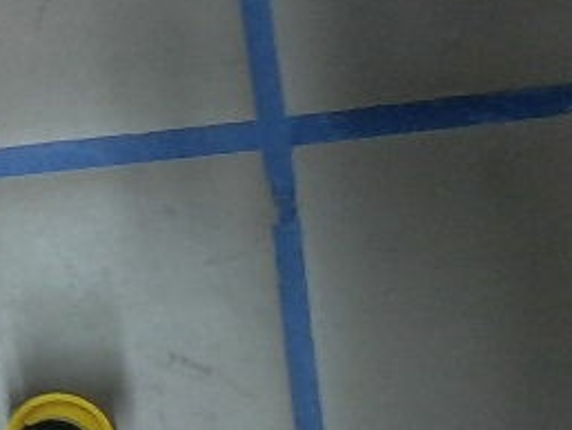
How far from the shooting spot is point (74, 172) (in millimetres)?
346

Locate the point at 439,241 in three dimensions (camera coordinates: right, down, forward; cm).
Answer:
(5.2, 0.9, 35.7)

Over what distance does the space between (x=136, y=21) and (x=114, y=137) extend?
0.039m

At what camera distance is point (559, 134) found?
0.356m

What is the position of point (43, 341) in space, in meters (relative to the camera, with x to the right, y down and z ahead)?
(-0.084, 0.044, 0.351)

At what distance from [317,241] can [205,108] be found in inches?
2.32

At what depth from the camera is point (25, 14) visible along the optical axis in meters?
0.339

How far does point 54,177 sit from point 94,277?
1.45 inches

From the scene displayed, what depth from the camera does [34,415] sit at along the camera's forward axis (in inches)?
13.71

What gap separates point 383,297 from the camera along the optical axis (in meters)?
0.357

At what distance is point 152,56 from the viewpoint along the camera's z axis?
344 millimetres

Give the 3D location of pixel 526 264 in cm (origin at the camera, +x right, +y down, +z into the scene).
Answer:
(8.1, 1.7, 35.9)

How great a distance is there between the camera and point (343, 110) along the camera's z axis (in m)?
0.350

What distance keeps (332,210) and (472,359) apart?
2.80 inches

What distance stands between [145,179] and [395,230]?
0.283 ft

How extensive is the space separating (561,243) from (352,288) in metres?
0.072

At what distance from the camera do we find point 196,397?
35.6 cm

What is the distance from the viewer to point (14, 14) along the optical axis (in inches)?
13.35
